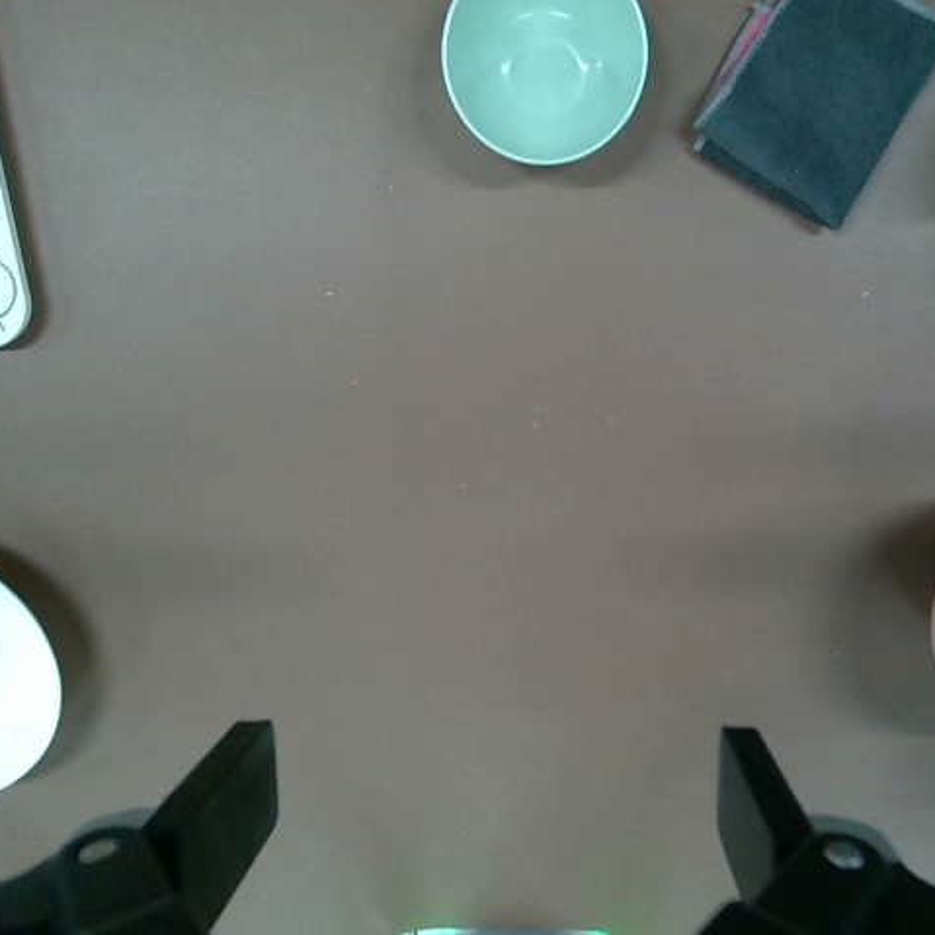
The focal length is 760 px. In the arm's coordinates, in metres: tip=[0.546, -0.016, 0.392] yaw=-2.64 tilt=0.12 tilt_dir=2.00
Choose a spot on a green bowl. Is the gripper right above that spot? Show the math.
Green bowl: at (545, 75)
Spot straight below the gripper: (537, 429)
Offset right in the picture ≈ 0.009 m
Offset up in the picture ≈ 0.228 m
Picture right, in the arm's axes = (cos(yaw), sin(yaw)) = (cos(-2.64), sin(-2.64)) = (-0.877, -0.481)
Picture up, in the arm's axes = (-sin(yaw), cos(yaw)) = (0.481, -0.877)
Move = offset right · picture right + offset up · picture up = 0.009 · (-0.877, -0.481) + 0.228 · (0.481, -0.877) = (0.102, -0.204) m
Target = tip + move = (0.546, -0.016) + (0.102, -0.204) = (0.648, -0.220) m
Distance to move = √(0.102² + (-0.204)²) = 0.228 m
Lined up (within 0.02 m)? 0.228 ≥ 0.02, so no
